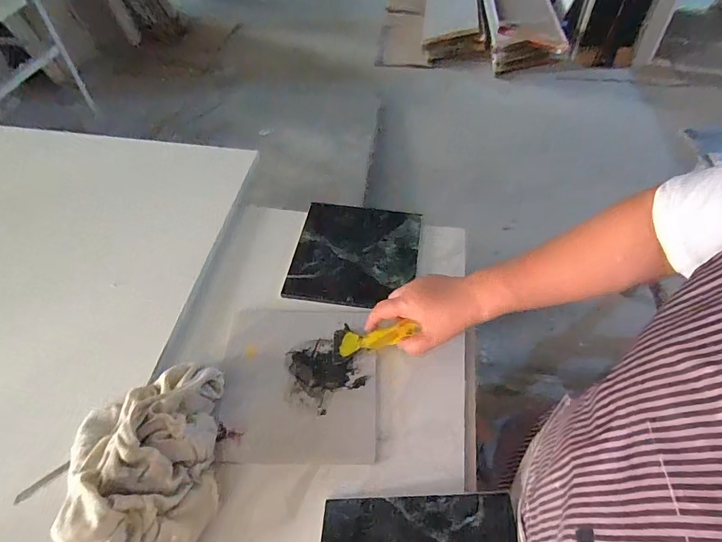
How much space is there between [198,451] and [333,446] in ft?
0.485

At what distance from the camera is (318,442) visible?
19.22 inches

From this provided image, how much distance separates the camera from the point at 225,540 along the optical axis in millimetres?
429

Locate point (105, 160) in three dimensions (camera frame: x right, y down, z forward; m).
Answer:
(-0.466, -0.203, 0.767)

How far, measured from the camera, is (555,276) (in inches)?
16.87

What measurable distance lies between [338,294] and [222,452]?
0.248 m

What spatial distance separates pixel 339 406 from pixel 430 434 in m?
0.116

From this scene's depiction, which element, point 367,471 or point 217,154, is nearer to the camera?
point 367,471

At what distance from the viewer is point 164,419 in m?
0.436

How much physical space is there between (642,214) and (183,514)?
0.550 m

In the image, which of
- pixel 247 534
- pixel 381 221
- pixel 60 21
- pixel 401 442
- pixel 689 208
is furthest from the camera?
pixel 60 21

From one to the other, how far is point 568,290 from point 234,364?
419 millimetres

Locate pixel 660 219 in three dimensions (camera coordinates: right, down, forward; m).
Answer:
(0.273, -0.047, 0.360)

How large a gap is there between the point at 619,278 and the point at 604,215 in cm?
6.8

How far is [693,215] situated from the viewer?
1.058ft

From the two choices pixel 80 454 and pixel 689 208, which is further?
pixel 80 454

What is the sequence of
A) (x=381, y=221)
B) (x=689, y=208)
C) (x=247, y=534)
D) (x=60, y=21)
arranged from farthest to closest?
(x=60, y=21), (x=381, y=221), (x=247, y=534), (x=689, y=208)

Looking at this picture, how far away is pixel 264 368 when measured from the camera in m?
0.538

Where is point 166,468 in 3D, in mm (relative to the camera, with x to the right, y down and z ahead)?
(-196, 199, 421)

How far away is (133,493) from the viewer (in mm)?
401

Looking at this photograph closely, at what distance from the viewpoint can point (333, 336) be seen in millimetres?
561

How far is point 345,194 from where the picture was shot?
2497 millimetres

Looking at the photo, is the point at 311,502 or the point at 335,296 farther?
the point at 335,296
